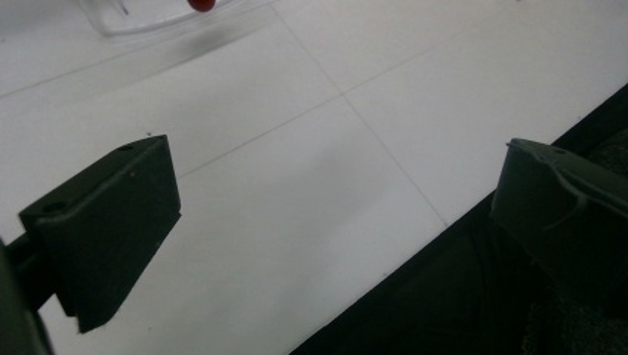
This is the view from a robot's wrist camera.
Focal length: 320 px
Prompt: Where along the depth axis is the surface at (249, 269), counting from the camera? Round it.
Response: 16 cm

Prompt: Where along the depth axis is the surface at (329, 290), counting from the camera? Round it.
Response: 16 cm

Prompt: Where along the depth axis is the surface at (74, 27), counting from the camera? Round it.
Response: 20 cm

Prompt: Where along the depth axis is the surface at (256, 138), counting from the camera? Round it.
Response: 19 cm

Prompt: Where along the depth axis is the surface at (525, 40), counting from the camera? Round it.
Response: 26 cm

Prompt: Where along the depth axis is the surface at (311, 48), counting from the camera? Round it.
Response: 22 cm

